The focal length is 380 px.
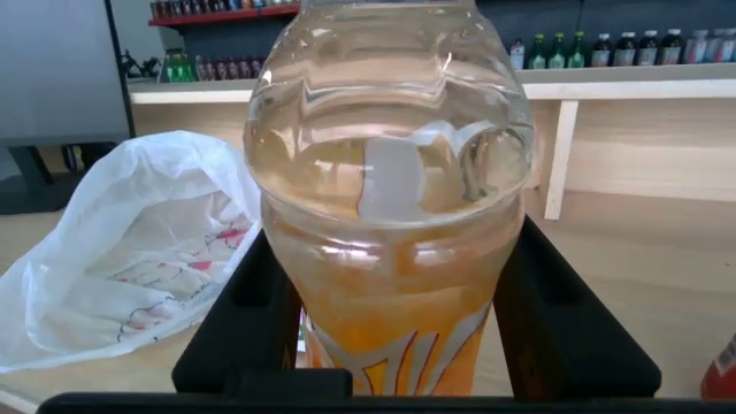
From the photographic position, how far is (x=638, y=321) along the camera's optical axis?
329 mm

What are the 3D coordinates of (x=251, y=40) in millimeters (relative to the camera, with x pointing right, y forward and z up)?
(-624, 2052, 927)

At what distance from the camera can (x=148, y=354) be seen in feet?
1.115

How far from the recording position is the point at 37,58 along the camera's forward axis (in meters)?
0.663

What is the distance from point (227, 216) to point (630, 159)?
0.590m

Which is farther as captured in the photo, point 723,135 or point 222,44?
point 222,44

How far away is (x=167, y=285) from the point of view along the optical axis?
1.426ft

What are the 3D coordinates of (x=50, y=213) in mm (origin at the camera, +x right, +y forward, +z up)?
(-565, 673, -5)

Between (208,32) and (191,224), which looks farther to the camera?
(208,32)

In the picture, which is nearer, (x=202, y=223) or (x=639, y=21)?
(x=202, y=223)

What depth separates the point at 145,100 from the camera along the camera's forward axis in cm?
69.0

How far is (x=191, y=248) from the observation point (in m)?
0.510

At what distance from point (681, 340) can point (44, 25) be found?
3.222ft

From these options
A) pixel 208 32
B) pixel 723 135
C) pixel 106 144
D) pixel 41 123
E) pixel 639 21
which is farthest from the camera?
pixel 208 32

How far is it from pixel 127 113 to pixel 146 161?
0.201m

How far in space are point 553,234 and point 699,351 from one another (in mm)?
190

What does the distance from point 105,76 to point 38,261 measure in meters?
0.400

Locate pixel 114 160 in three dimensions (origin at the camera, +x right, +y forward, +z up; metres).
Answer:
(-0.344, 0.515, 0.068)

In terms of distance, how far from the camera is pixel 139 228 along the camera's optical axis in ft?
1.786

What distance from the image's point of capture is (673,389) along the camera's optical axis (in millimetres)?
270

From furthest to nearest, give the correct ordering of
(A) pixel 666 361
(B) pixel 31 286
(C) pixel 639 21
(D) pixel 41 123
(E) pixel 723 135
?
(C) pixel 639 21 > (D) pixel 41 123 > (E) pixel 723 135 > (B) pixel 31 286 > (A) pixel 666 361

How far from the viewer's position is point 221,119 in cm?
75.3

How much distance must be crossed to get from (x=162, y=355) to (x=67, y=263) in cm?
19.4
